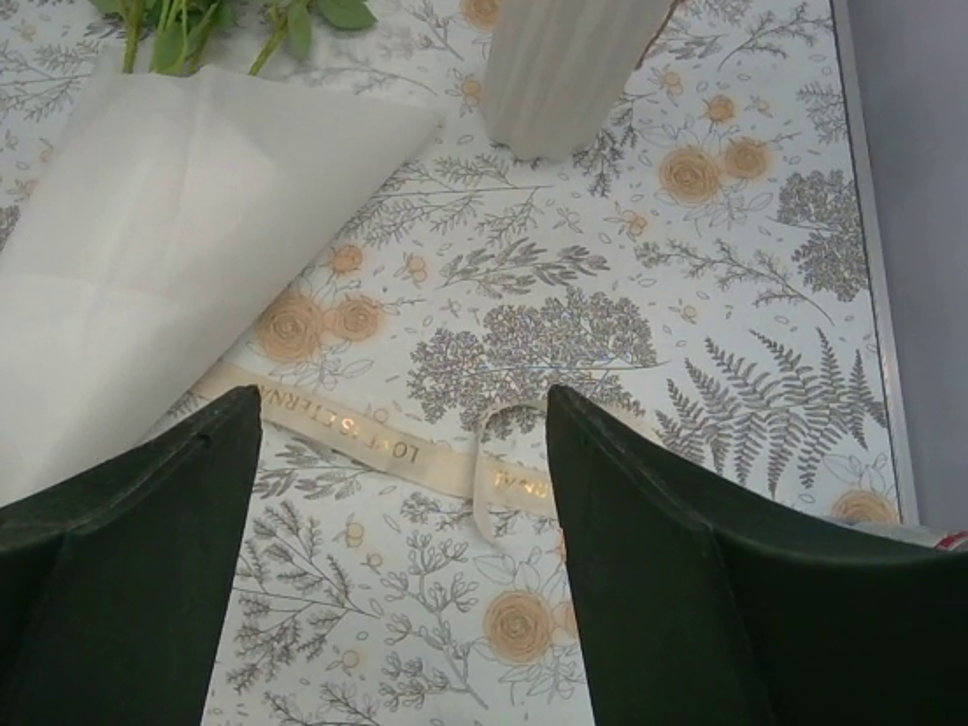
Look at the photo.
When sorting by increasing size, is it an error if the rose at column 518, row 619 comes earlier than the paper at column 190, row 195?

no

If you rescaled a life-size picture of the paper at column 190, row 195 to the real size of the rose at column 518, row 619, would it get bigger?

no

Suppose the paper at column 190, row 195 gets bumped leftward in the photo. Does that move it toward the centre?

no

